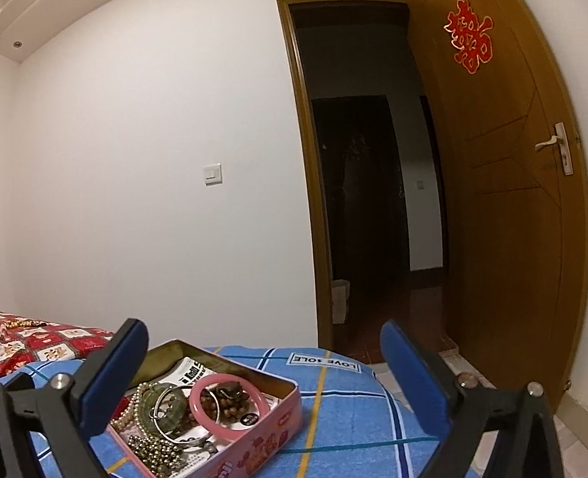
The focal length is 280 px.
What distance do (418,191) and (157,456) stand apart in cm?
311.1

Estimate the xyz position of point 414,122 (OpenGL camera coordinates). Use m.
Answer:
(1.383, 1.289, -2.758)

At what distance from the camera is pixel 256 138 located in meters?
1.264

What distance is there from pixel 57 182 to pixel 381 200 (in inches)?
112.11

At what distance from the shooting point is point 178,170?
1280 mm

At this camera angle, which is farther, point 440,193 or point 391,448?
point 440,193

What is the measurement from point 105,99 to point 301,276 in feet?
5.011

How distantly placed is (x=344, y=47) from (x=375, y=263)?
97.21 inches

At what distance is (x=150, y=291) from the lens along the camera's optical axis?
1320mm

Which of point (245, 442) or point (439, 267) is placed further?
point (439, 267)

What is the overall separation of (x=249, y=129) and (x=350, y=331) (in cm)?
142.0

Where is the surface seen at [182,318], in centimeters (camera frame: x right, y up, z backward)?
(-56.6, -41.5, -132.9)

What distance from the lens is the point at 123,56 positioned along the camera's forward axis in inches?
48.40

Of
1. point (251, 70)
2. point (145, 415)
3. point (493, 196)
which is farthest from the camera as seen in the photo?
point (251, 70)

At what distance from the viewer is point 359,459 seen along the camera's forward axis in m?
0.164

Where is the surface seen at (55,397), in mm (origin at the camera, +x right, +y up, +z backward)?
(-62, -43, -45)

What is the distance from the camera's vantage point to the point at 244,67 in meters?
1.234

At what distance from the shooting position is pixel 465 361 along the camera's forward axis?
1.161 metres

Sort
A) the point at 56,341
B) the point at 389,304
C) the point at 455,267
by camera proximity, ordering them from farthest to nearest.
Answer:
the point at 389,304 → the point at 455,267 → the point at 56,341

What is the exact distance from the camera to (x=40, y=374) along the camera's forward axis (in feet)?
0.783

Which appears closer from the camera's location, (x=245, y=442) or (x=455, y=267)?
(x=245, y=442)

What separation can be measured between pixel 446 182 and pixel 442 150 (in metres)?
0.184

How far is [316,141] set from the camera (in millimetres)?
1272
